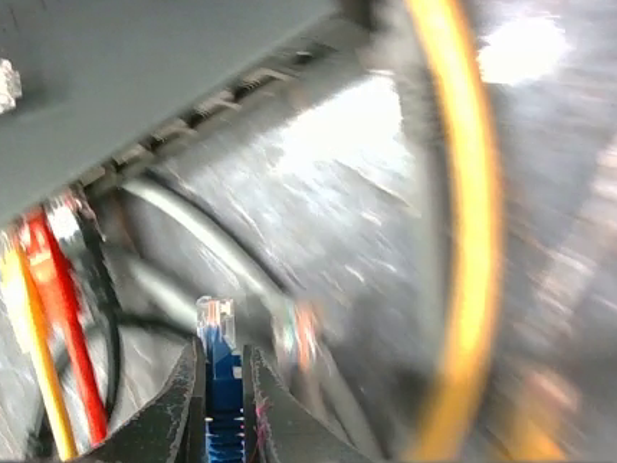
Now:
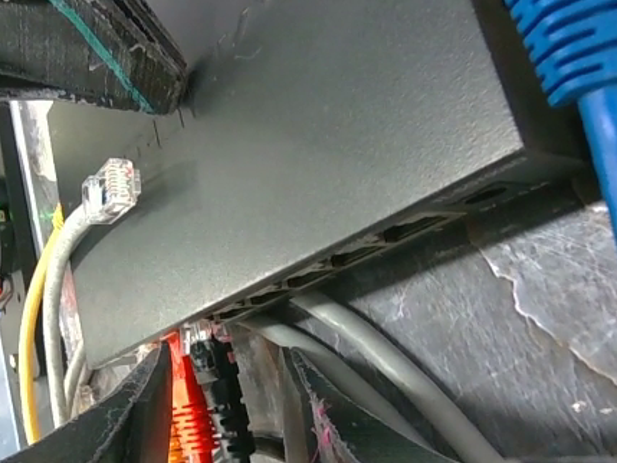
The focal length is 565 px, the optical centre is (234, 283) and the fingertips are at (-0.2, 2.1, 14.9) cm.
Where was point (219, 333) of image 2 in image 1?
[82, 206]
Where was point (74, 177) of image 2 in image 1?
out of view
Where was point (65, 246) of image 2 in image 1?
out of view
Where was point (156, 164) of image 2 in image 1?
[17, 51]
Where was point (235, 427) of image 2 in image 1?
[105, 284]
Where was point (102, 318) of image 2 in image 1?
out of view
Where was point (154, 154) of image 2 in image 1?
[11, 38]
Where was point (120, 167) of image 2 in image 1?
out of view
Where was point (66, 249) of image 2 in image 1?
out of view
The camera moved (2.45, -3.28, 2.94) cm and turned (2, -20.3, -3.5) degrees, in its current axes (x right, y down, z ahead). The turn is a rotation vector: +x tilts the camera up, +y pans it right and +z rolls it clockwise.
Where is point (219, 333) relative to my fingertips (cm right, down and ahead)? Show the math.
Match in image 1: (82, 206)
Lens distortion: small
Corrected for the turn = (82, 206) rotated by (-2, 20.3, 3.5) degrees = (290, 225)
Shift in y = 225 - 333 = -108 px
Pixels from centre = 225 - 283 = -58 px
Depth = (focal length * move down - pixels from centre * move ahead) / shift = (565 * (-3.28) - (-58) * 2.94) / (-108) = (-1853.2 - (-170.52)) / (-108) = -1682.68 / (-108) = 15.6 cm
Right of the camera = (x - centre x) * depth / focal length = (219 - 234) * 15.6 / 565 = -0.4 cm
Down from the camera = (y - centre y) * depth / focal length = (333 - 283) * 15.6 / 565 = 1.4 cm
From the fingertips = (right, down, depth) - fingertips = (-0.4, 1.4, 15.6) - (-0.2, 2.1, 14.9) = (-0.2, -0.7, 0.7) cm
Between the fingers? maybe
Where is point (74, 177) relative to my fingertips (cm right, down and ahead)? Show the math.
Match in image 1: out of view, so can't triangulate
Depth by eye ≈ 19.4 cm
Right of the camera = (x - centre x) * depth / focal length = (74 - 234) * 19.4 / 565 = -5.5 cm
Down from the camera = (y - centre y) * depth / focal length = (177 - 283) * 19.4 / 565 = -3.6 cm
From the fingertips = (right, down, depth) - fingertips = (-5.5, -3.6, 19.4) - (-0.2, 2.1, 14.9) = (-5.3, -5.7, 4.5) cm
Between the fingers? no
